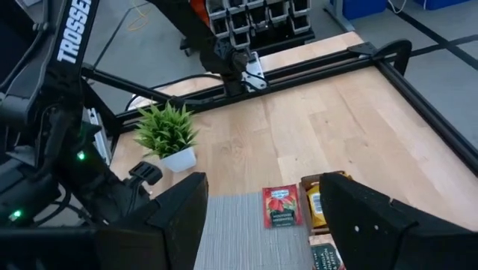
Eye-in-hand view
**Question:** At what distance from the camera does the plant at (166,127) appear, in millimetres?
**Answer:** Somewhere near 469 mm.

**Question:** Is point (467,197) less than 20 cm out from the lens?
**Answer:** No.

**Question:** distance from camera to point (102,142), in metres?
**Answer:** Somewhere near 0.636 m.

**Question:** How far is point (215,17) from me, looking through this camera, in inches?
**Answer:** Roughly 82.7 in from the viewpoint.

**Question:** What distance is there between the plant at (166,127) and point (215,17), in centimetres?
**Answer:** My estimate is 192.8 cm.

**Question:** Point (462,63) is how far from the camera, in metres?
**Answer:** Close to 1.663 m.

